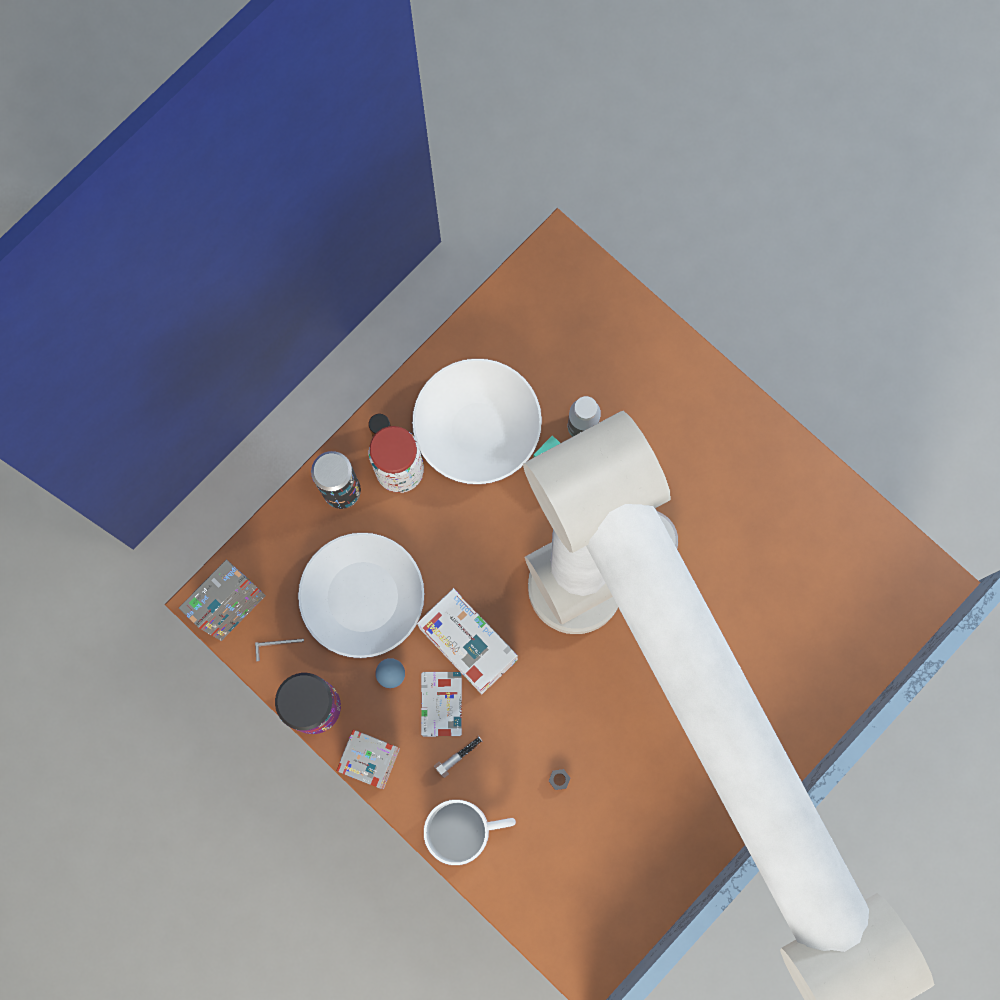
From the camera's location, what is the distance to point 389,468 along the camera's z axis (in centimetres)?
207.2

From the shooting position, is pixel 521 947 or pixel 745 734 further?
pixel 521 947

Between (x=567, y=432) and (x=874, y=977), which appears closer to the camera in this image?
(x=874, y=977)

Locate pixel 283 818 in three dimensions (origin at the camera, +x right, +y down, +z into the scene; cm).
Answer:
(-38.0, 56.0, 279.2)

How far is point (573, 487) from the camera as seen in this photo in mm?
1466

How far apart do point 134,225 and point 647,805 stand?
99.8 centimetres

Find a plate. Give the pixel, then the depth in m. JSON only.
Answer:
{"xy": [361, 595], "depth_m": 2.168}

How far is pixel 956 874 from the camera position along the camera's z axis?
2763mm

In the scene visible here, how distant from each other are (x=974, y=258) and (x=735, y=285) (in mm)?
452

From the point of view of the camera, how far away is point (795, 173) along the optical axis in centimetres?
301.3

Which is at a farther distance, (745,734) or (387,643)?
(387,643)

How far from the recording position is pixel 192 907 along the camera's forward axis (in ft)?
9.07

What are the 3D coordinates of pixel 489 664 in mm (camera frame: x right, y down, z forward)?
(-14, 215, 2079)

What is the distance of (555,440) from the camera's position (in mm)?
2159

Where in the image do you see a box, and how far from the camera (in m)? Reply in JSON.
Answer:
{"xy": [368, 759], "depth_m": 2.055}

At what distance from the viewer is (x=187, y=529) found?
289.3cm

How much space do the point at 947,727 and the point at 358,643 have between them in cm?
120.5

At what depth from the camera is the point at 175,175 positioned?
6.356 ft

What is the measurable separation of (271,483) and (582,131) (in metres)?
0.90
